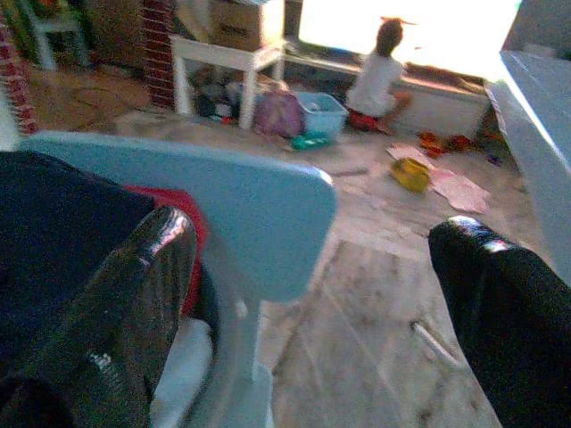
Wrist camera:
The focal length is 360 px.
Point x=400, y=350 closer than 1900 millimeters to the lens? yes
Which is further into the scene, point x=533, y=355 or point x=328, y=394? point x=328, y=394
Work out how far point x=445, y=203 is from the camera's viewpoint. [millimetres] 1561 millimeters
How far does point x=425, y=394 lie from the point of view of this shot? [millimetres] 877 millimeters
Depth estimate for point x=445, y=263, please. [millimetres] 94 millimeters
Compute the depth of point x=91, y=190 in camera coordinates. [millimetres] 276 millimeters
